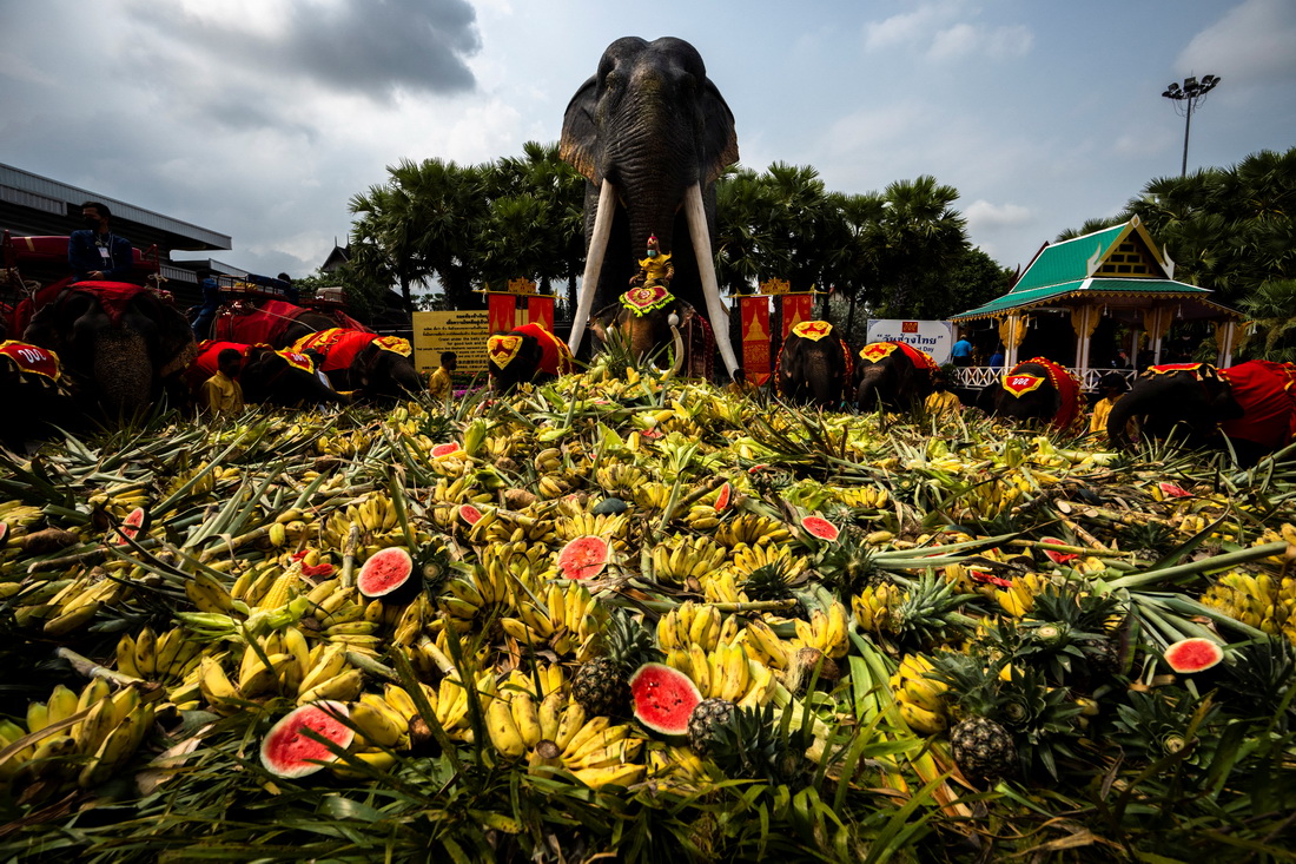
Depth reading at the bunch of bananas near [725, 673] in feet?
I'd estimate 6.1 ft.
How much distance separates the camera from the pineapple near [613, 667] in feet?
6.0 ft from the camera.
Please report the distance between the lens and the spot at [235, 632]. Report lengths in feet.
6.1 ft.
